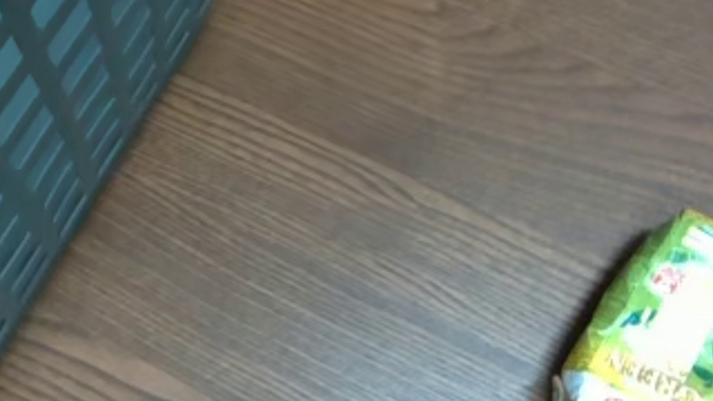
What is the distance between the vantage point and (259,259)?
400 mm

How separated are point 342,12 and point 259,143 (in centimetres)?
10.7

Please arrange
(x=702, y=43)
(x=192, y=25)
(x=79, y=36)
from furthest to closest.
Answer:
(x=702, y=43)
(x=192, y=25)
(x=79, y=36)

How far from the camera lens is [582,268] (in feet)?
1.372

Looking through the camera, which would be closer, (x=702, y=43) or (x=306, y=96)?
(x=306, y=96)

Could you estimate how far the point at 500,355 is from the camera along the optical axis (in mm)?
394

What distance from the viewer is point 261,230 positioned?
40.6cm

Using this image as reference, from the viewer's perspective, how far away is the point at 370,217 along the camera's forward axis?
41.6 cm

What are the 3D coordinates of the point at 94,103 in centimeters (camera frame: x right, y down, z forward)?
(-11.8, -4.4, 31.6)

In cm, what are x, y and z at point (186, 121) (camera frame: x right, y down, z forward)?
(-10.3, -4.7, 42.7)

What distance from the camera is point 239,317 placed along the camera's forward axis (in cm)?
38.6

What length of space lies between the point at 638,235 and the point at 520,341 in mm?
96

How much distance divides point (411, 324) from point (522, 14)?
0.218 meters

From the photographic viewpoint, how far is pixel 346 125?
1.432 ft

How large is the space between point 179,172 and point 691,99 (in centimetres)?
31.5

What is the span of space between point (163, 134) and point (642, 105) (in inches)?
11.44

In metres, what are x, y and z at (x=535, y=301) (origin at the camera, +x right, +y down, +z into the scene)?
(0.096, 0.056, 0.408)

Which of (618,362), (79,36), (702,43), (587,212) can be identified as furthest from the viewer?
(702,43)

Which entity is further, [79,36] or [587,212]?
[587,212]

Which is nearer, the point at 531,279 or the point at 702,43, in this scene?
the point at 531,279

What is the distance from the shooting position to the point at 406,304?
1.310 feet

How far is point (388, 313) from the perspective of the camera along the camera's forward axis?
0.397 m

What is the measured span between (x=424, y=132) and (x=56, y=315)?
235 mm
